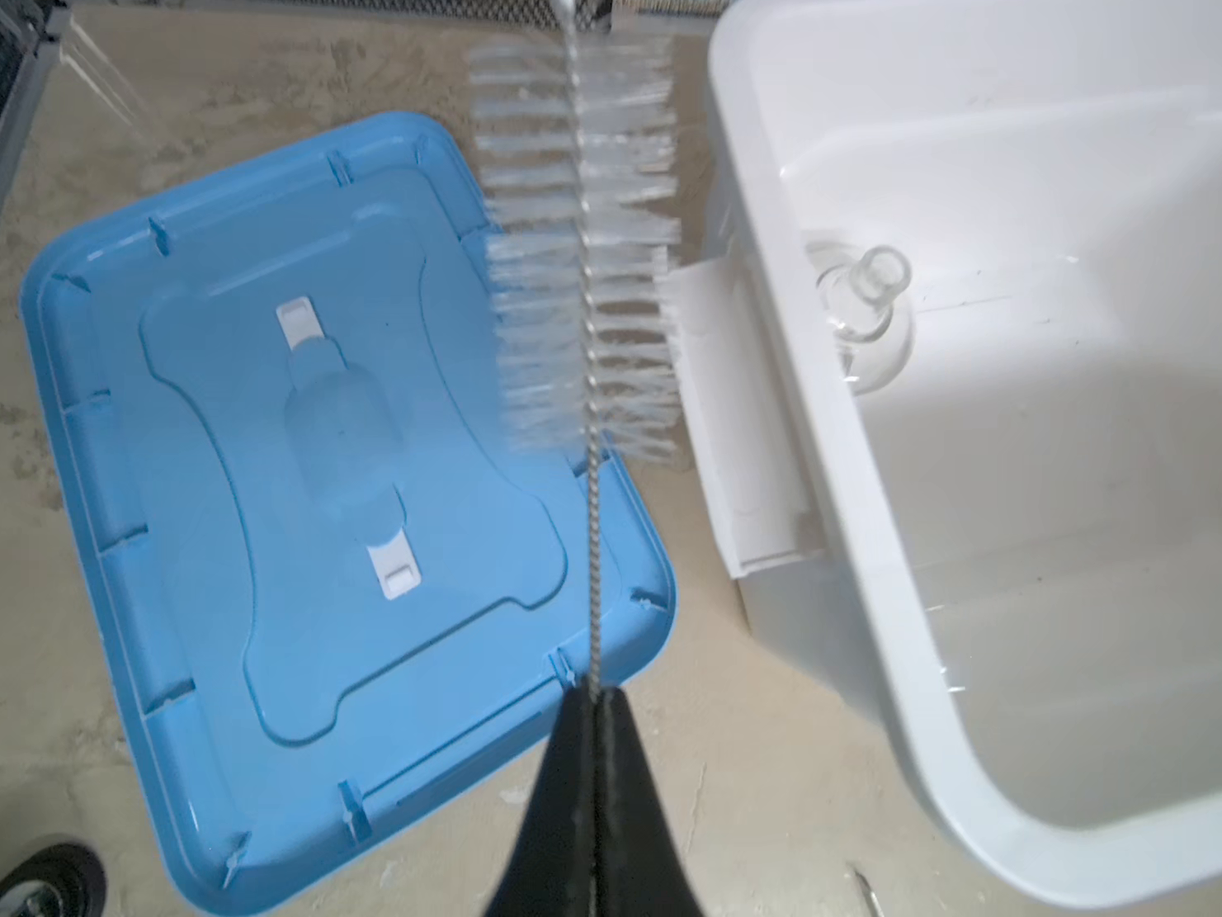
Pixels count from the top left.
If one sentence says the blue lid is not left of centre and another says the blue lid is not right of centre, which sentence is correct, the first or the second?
the second
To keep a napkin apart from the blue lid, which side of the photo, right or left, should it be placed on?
right
